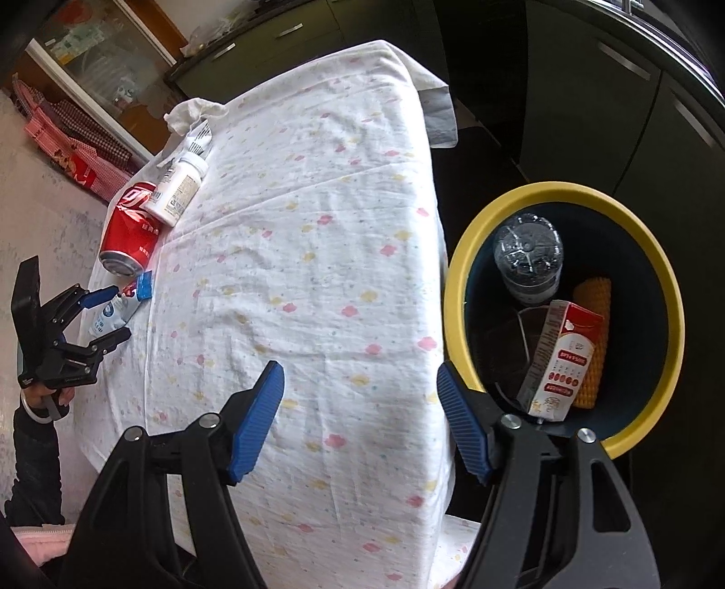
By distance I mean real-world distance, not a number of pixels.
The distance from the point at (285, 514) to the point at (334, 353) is 0.109 m.
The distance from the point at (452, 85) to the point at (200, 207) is 1.358 m.
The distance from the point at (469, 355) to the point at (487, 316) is 0.134 m.
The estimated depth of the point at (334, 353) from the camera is 0.154 m.
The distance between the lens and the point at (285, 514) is 0.128 m.
